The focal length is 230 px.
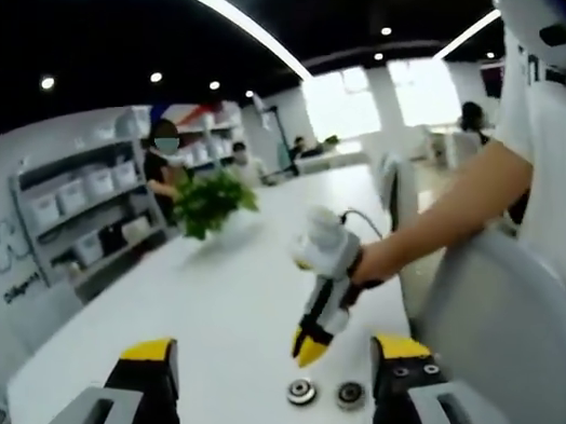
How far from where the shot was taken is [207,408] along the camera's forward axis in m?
0.240

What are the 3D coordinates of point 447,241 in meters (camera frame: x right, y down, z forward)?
(0.222, 0.033, 0.248)

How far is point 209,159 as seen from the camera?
11.480 ft

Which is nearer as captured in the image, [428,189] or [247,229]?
[247,229]

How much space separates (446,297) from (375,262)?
0.430 ft

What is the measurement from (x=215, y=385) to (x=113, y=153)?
9.201ft

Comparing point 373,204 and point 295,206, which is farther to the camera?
point 295,206

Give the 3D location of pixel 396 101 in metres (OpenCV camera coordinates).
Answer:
(2.509, -2.460, 4.184)

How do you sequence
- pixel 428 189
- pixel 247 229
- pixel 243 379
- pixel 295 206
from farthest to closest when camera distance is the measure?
pixel 428 189, pixel 295 206, pixel 247 229, pixel 243 379

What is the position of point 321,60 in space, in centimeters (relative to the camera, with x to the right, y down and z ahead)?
(82.3, -311.6, 392.7)

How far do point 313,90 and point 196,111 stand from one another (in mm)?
2675

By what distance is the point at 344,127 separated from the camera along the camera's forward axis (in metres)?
4.752

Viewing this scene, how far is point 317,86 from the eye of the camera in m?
4.707

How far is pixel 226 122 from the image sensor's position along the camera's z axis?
4040mm

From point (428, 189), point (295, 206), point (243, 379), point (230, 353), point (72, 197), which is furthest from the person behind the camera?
point (428, 189)

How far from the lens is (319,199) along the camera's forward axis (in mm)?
1176

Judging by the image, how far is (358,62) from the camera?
13.784ft

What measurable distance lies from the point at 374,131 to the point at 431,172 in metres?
1.537

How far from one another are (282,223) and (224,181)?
0.299 metres

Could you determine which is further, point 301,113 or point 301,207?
point 301,113

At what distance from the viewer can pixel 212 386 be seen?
284 mm

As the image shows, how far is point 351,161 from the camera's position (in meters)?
2.813

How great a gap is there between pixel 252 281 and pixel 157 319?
0.966 feet
